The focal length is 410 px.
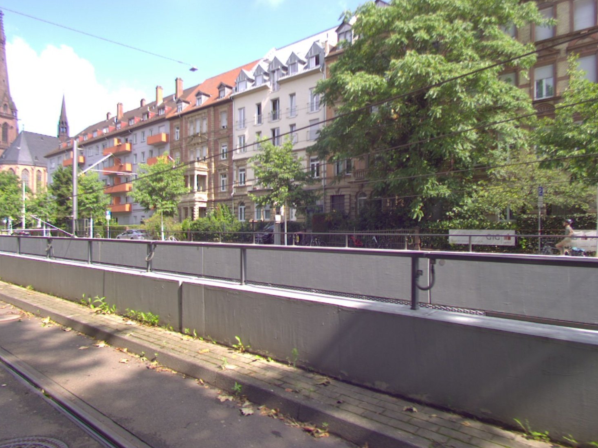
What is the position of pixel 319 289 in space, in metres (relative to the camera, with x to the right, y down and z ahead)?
(0.68, 2.10, 13.42)

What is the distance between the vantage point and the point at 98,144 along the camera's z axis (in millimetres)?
65425

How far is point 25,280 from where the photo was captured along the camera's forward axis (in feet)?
28.4

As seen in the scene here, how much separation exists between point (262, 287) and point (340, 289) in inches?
138

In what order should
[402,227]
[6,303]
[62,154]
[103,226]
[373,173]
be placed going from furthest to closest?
[62,154]
[103,226]
[373,173]
[402,227]
[6,303]

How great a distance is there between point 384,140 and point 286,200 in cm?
769

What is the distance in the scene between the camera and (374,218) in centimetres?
2709

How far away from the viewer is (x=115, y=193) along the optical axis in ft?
197

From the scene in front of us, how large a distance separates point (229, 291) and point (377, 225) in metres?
13.4

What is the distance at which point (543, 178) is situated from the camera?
21.3m

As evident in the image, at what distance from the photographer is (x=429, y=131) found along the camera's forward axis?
20591 millimetres

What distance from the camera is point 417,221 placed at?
2639 centimetres

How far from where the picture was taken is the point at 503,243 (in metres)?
22.0

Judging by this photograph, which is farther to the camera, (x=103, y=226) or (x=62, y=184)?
(x=62, y=184)

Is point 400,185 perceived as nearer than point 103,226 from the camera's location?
Yes

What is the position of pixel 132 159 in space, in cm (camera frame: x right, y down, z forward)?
(-2433, -915, 5840)

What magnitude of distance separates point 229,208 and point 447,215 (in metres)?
25.6

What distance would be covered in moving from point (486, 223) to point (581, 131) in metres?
12.6

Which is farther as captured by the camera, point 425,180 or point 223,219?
point 223,219

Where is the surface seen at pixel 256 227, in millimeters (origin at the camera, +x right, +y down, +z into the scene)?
(-3909, 341, 36910)

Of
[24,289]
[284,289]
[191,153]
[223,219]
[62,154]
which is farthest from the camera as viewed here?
[62,154]

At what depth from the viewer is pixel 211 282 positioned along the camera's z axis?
17.0m

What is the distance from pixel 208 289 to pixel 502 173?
16.4 meters
